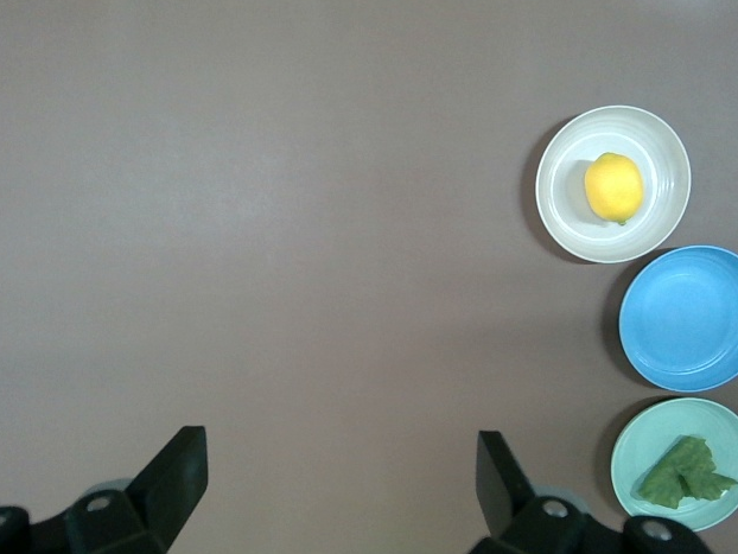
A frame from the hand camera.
**Question:** Is it more than 100 cm from the camera to the spot at pixel x=653, y=358? Answer in JSON.
**Answer:** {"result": false}

**Question:** Give the 3D distance separating the spot at pixel x=301, y=464 and the spot at pixel x=479, y=379. (in cm) Answer in JSON.
**Answer:** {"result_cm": 27.9}

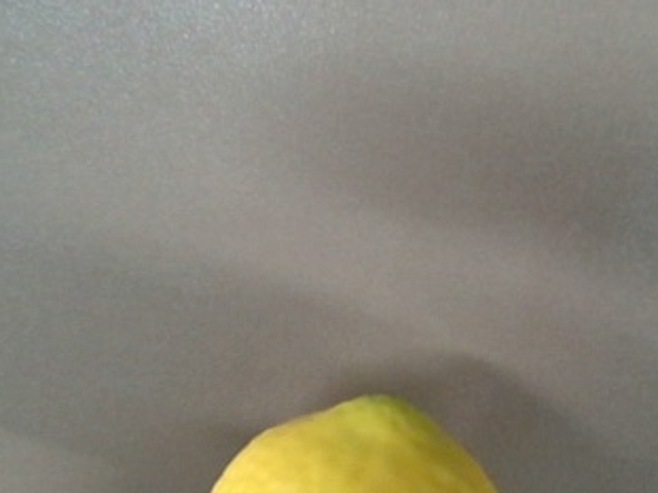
**Question:** Is it more than 8.8 cm from the camera to the spot at pixel x=384, y=227? Answer in JSON.
**Answer:** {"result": true}

**Question:** Give the 3D distance separating the spot at pixel x=104, y=51 and the spot at pixel x=193, y=134. (in cm) Answer in JSON.
**Answer:** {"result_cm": 2.6}

